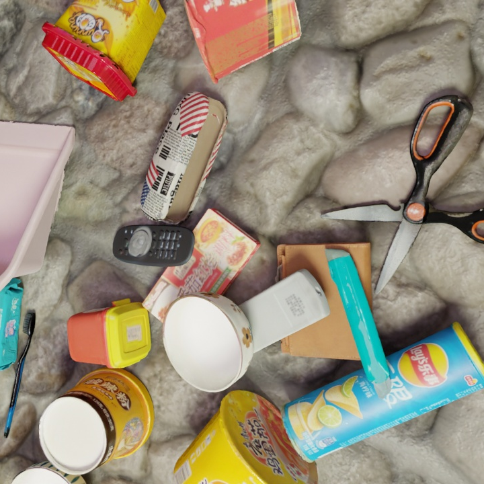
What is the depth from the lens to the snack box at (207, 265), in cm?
76.0
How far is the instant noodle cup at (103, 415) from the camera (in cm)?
77.2
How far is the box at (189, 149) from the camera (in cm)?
74.1
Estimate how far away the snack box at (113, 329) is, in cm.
77.7
